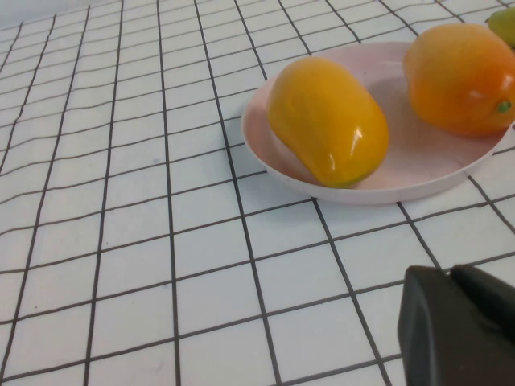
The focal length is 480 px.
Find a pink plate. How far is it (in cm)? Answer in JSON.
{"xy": [386, 189], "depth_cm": 28.2}
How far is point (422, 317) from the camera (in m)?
0.086
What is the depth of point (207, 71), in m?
0.472
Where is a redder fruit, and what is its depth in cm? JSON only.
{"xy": [463, 76], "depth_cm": 28.8}
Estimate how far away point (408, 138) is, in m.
0.336
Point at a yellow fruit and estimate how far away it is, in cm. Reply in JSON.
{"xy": [330, 121], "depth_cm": 28.5}
